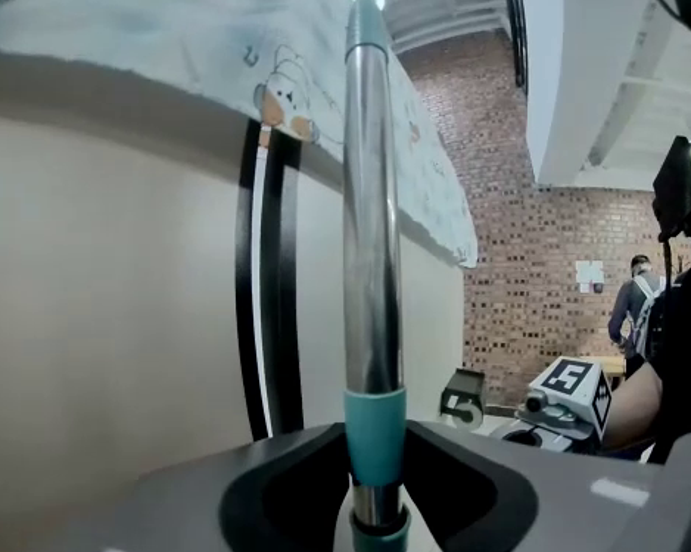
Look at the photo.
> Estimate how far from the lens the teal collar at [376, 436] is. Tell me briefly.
It's roughly 3.0 inches from the lens.
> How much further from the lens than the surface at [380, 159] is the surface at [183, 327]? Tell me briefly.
Estimated 1.2 inches.
